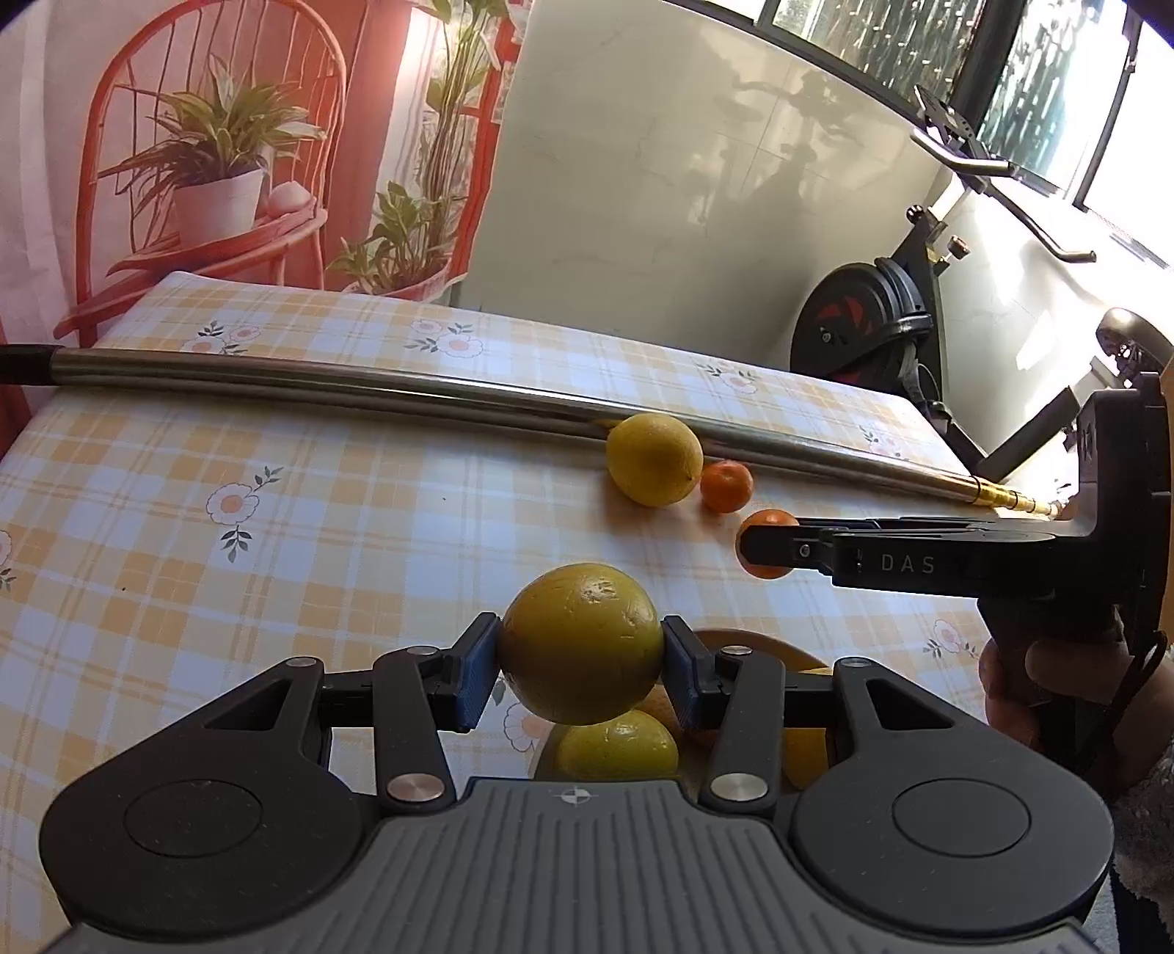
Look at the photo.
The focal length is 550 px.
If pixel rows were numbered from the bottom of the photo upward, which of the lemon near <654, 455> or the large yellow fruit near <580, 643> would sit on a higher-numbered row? the lemon
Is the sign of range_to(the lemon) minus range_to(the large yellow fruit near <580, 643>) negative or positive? positive
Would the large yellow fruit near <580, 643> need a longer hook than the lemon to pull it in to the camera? no
